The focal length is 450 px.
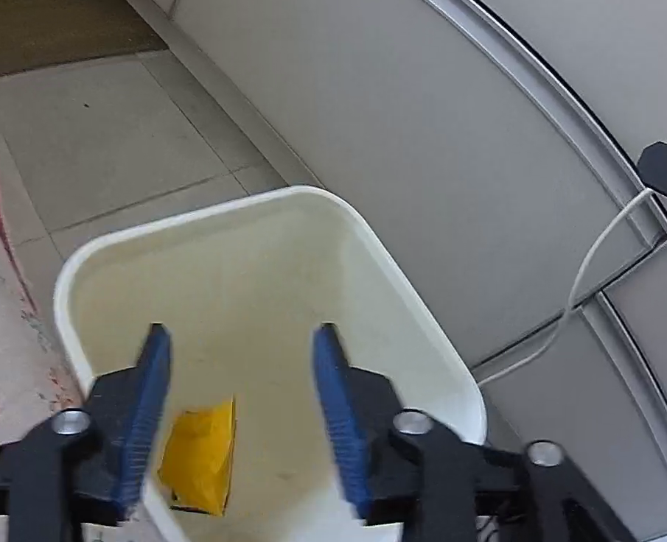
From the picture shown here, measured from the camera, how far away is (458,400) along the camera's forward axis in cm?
30.9

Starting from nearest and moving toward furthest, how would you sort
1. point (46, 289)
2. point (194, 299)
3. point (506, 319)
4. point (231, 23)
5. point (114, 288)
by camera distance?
point (114, 288) < point (194, 299) < point (46, 289) < point (506, 319) < point (231, 23)

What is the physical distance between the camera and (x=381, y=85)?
1.646ft

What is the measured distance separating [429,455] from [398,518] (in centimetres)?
1.3

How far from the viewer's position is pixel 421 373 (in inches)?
12.85

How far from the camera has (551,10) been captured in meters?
0.35

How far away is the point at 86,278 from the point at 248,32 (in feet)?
1.67

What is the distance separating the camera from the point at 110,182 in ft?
1.78

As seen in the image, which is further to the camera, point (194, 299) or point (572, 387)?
point (572, 387)

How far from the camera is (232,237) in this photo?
0.29m

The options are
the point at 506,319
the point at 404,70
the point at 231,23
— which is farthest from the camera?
the point at 231,23

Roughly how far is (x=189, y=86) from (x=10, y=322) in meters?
0.66

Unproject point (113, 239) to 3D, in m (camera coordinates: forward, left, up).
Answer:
(0.214, 0.113, 0.015)

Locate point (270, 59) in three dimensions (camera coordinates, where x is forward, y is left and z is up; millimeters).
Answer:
(579, 79, 292)

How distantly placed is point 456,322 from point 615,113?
0.32 m

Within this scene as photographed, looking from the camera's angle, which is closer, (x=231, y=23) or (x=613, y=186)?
(x=613, y=186)

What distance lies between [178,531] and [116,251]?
14.4 centimetres

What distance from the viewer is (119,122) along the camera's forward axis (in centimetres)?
59.9

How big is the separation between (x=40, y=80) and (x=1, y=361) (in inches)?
23.69

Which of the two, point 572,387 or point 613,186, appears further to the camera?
point 572,387

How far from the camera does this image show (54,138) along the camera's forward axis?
522mm

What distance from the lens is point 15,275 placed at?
0.22 meters

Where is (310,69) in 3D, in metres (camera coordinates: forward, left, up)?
(0.547, 0.023, 0.258)
